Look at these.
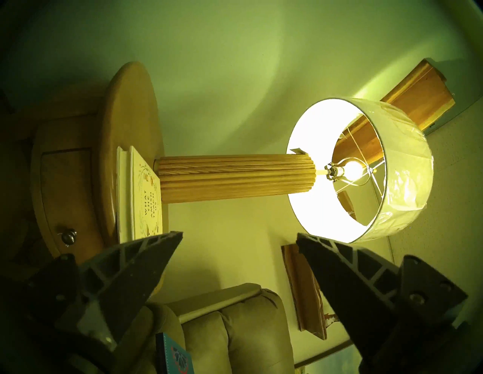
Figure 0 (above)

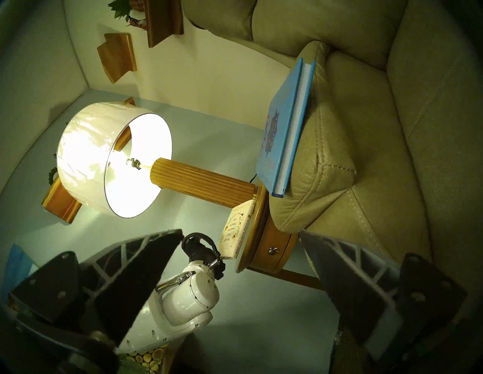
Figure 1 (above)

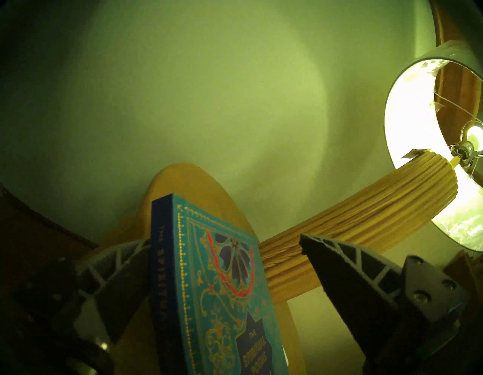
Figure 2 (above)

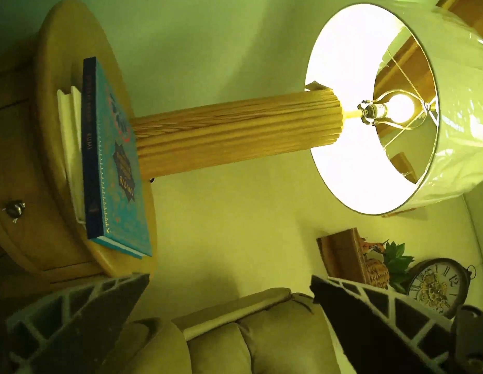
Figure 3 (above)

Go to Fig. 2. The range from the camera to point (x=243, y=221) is 51.0 cm.
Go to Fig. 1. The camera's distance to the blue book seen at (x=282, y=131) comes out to 21.5 cm.
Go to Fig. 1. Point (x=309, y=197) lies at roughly 20.7 cm from the camera.
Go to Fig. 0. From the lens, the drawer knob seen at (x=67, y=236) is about 18.9 cm away.
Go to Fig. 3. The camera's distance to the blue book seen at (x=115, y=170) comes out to 26.1 cm.
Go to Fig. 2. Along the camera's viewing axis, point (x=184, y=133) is 48.0 cm out.
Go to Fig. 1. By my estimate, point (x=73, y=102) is 145.5 cm from the camera.
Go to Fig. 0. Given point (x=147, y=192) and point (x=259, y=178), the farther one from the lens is point (x=259, y=178).
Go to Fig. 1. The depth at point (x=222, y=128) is 142.7 cm.
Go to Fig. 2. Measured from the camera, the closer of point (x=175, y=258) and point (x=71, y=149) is point (x=175, y=258).
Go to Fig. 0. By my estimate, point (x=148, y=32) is 40.6 cm from the camera.
